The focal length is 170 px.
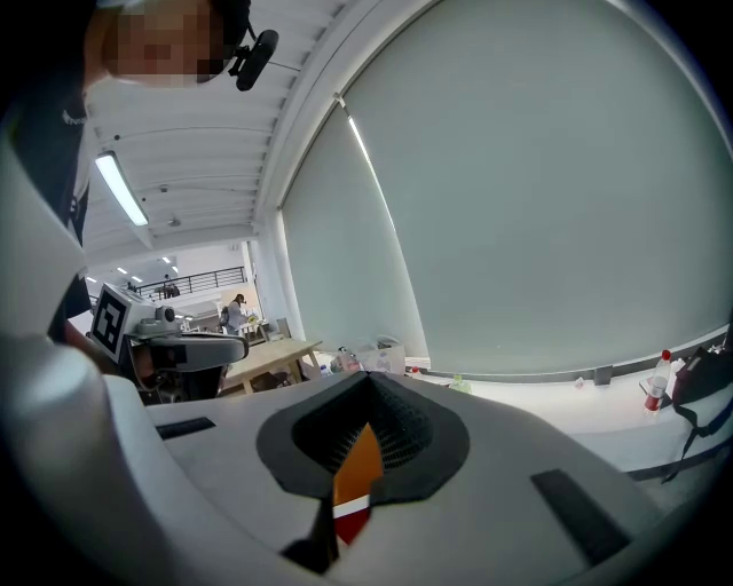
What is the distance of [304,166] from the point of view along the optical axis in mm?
1564

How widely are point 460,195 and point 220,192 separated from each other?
2865 millimetres

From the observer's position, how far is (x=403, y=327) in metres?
1.091

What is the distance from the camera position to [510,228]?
1.714 ft

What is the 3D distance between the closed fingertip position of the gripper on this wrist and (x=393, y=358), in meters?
1.098

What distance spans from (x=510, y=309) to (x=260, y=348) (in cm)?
221.4

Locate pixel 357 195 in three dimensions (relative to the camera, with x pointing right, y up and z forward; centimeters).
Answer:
(-7.2, 62.9, 111.9)

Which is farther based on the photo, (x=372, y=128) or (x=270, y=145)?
(x=270, y=145)

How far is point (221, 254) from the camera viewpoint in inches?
224.75

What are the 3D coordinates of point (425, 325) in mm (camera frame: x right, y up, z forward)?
(302, -207, 885)

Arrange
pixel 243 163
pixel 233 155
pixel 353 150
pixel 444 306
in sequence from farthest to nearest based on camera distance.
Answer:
pixel 243 163 → pixel 233 155 → pixel 353 150 → pixel 444 306

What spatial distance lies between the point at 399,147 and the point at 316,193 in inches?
38.03

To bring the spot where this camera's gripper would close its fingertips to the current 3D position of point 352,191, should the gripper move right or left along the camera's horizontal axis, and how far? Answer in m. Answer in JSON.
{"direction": "left", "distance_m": 0.108}

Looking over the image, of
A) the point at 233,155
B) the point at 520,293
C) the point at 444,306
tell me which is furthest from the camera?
the point at 233,155

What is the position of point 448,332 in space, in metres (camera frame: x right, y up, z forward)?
(0.391, -0.225, 0.794)

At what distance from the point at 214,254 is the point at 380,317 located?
7.638 metres

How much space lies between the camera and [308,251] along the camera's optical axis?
178.0 cm

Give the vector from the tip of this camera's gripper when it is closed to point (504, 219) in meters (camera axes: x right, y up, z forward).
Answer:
(0.514, 0.304, 0.424)

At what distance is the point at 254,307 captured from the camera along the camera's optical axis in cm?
463.3

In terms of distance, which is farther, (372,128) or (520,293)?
(372,128)

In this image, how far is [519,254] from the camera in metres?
0.518

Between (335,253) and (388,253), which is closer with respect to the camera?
(388,253)

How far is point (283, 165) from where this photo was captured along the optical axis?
1.608 metres

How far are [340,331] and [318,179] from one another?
143.9 centimetres

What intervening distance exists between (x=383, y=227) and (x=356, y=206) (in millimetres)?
284

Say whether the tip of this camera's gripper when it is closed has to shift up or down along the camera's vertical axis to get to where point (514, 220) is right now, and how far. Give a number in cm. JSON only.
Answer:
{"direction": "up", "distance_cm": 29.5}

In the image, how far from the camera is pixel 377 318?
1241 millimetres
